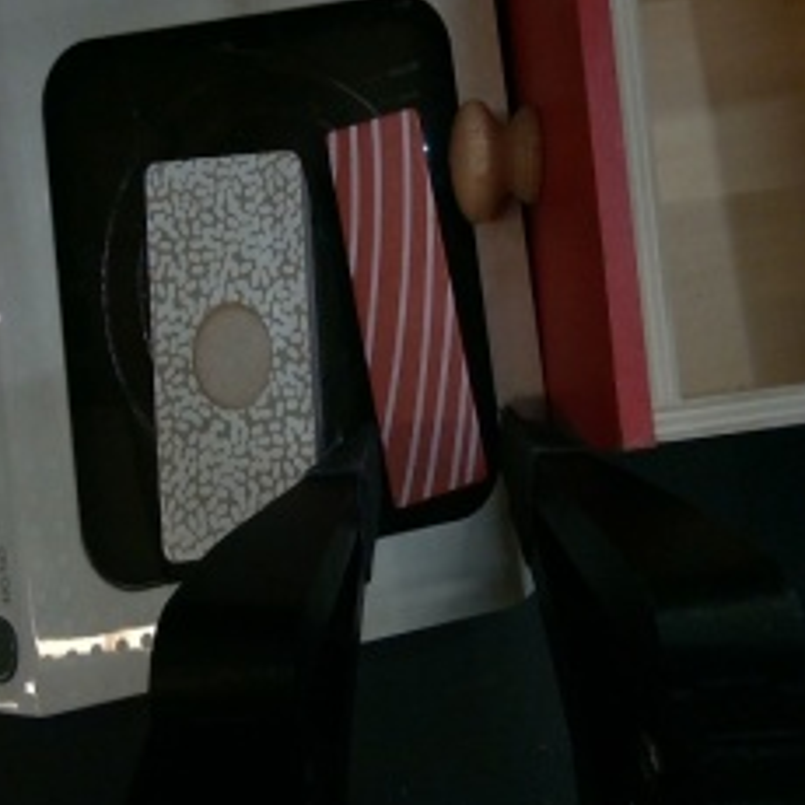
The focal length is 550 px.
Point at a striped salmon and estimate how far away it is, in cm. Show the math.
Location: (414, 302)
Edges: (358, 317), (454, 299)
Span in pixels = √((454 - 358)² + (317 - 299)²) = 98 px
Real span ≈ 2.6 cm
Distance = focal length · real span / span in pixels = 550 · 2.6 / 98 = 14.6 cm
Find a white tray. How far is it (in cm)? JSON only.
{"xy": [36, 285], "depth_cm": 15.1}
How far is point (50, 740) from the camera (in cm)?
15.8
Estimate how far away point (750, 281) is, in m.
0.183
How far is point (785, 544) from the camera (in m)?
0.183
